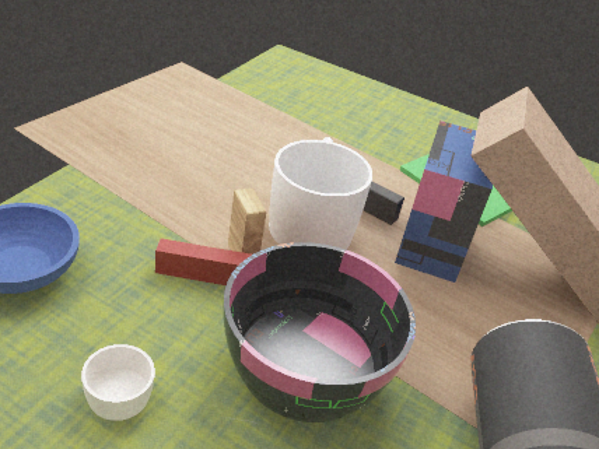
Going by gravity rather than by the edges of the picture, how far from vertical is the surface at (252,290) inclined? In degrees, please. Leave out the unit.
14
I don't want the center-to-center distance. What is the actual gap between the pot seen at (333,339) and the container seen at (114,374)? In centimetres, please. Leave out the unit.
4.7
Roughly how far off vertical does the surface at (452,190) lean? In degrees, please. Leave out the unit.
0
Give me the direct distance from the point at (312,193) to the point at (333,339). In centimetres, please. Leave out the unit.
10.9
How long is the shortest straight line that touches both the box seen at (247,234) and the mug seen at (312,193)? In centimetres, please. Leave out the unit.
2.1
